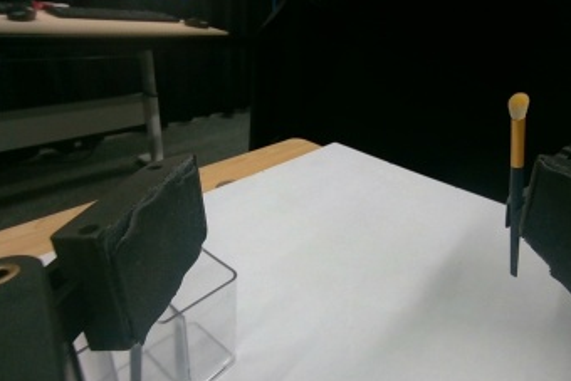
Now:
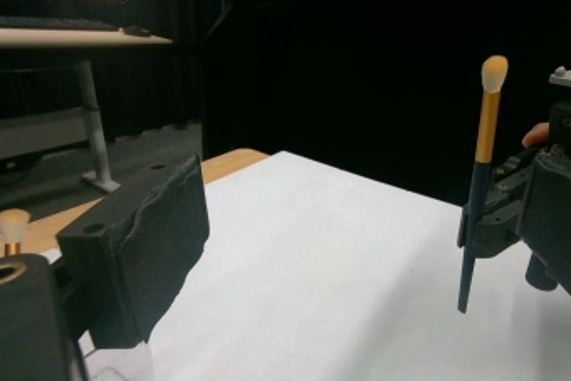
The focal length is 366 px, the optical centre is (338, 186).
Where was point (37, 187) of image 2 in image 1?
[99, 165]
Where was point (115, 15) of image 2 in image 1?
[177, 8]
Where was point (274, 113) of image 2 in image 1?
[320, 106]
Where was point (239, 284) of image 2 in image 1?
[297, 262]
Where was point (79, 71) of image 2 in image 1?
[142, 59]
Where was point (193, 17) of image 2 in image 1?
[246, 10]
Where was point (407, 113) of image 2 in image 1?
[454, 111]
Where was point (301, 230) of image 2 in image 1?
[352, 218]
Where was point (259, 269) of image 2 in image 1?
[314, 250]
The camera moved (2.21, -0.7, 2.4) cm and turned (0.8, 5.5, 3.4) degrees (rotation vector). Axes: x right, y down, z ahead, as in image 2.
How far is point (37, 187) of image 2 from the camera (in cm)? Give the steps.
Match in image 1: (99, 165)
Lens distortion: small
Without the rotation = (99, 165) rotated by (-0.8, -5.5, -3.4) degrees = (45, 185)
Parallax in x = 45 - 37 = 8 px, too small to triangulate
Depth by eye ≈ 170.8 cm
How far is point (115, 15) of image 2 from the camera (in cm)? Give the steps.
Match in image 1: (177, 8)
Lens distortion: small
Without the rotation = (177, 8) rotated by (-0.8, -5.5, -3.4) degrees = (124, 17)
Parallax in x = 124 - 115 = 9 px, too small to triangulate
Depth by eye ≈ 182.2 cm
